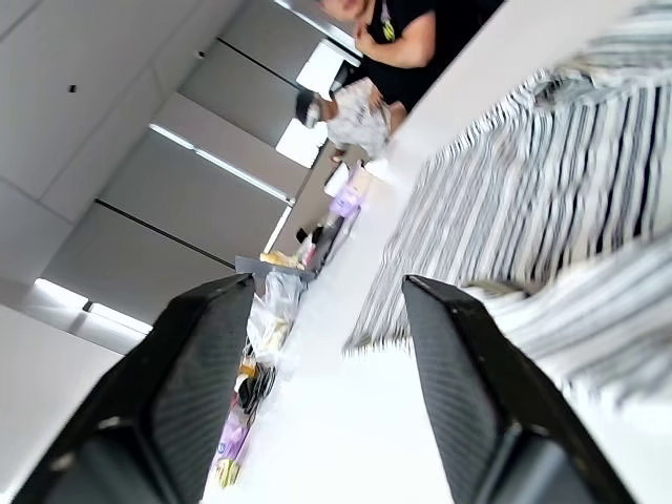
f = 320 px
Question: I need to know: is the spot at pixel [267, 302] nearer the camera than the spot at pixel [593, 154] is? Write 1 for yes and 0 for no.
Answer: 0

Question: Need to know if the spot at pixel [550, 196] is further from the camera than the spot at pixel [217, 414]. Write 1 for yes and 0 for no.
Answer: 1

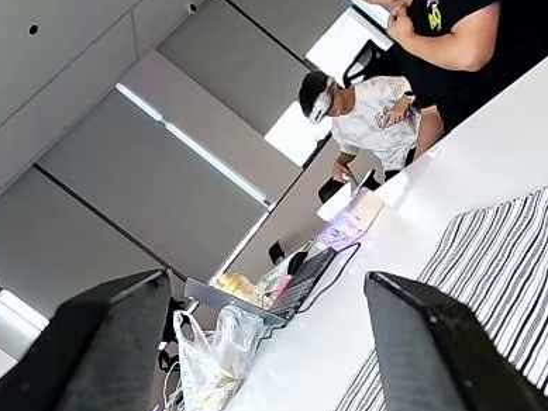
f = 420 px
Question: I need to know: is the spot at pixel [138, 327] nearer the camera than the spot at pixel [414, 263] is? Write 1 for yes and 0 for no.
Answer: 1

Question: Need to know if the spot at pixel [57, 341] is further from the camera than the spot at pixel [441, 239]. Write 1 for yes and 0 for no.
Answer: 0

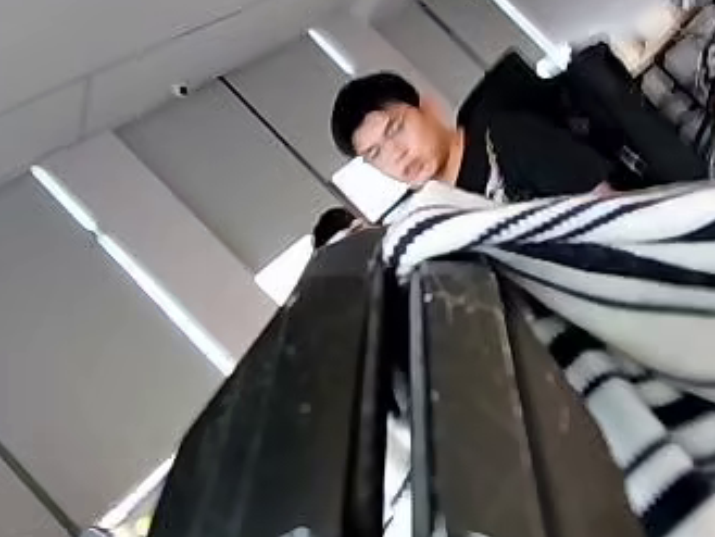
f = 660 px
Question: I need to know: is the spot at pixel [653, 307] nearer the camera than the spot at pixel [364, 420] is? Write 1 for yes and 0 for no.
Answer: 0

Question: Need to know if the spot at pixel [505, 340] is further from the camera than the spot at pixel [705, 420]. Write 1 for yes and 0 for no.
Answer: 0

